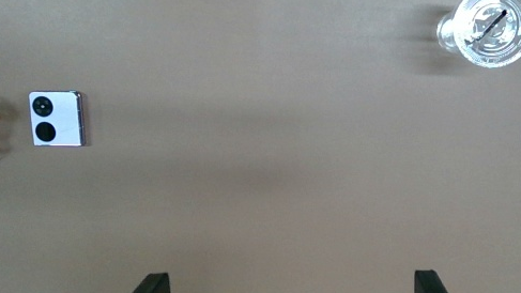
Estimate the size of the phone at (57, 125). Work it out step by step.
Actual size ≈ 8.5 cm
Edges: (57, 91), (57, 145)
Size in pixels = 145 − 91 = 54 px
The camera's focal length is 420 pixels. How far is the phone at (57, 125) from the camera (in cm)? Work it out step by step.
Depth = focal length × actual size / size in pixels = 420 × 8.5 / 54 = 66.1 cm
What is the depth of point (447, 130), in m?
0.649
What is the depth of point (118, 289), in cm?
70.1
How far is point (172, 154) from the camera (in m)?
0.658
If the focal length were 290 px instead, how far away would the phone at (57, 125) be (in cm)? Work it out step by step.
Depth = focal length × actual size / size in pixels = 290 × 8.5 / 54 = 45.6 cm
